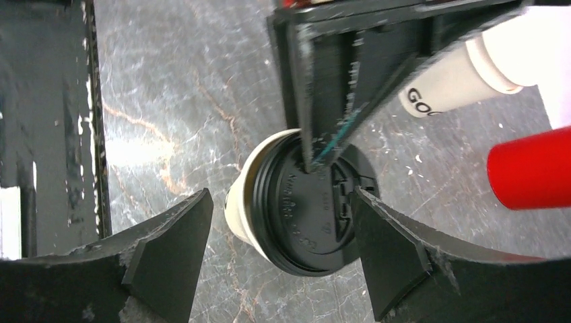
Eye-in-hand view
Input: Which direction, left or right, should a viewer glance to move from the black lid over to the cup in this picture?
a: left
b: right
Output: b
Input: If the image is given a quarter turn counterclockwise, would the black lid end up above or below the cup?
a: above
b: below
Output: b
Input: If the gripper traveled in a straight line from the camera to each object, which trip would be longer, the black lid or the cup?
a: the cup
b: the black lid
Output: a
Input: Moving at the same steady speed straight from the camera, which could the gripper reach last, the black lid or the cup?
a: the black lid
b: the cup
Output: b
